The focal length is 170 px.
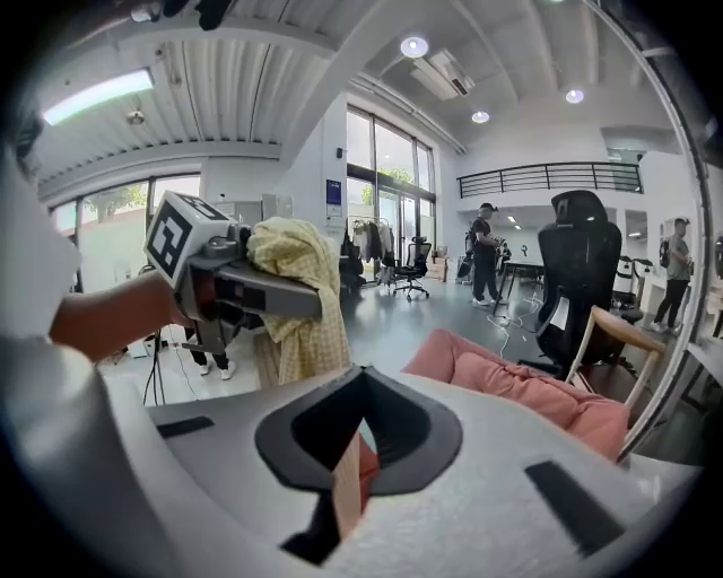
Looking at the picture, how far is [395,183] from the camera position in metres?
4.124

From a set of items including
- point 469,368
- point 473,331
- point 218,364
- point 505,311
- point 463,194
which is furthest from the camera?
point 463,194

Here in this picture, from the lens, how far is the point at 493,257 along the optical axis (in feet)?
7.621

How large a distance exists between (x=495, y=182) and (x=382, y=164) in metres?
4.061

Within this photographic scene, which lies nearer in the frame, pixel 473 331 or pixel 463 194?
pixel 473 331

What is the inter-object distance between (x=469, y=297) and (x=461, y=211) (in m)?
4.323

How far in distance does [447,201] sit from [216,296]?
6.554m

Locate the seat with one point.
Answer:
[531, 384]

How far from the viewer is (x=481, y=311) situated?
232.1 centimetres

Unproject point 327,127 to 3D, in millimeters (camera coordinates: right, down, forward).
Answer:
(-717, -3070, 2581)

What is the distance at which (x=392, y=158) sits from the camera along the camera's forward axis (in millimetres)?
4006

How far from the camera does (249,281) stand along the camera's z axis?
12.3 cm

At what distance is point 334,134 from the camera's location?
8.899 ft

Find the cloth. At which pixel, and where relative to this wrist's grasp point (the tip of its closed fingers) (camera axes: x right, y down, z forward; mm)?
[321,339], offset (-32, -3, 42)

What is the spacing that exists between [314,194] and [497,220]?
698.0 centimetres

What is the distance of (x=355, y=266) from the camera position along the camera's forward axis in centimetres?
323.4

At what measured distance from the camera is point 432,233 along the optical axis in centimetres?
541.1

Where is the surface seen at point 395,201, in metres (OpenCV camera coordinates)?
(0.873, -2.257, 4.332)

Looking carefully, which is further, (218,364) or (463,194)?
(463,194)

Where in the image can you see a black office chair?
[582,271]
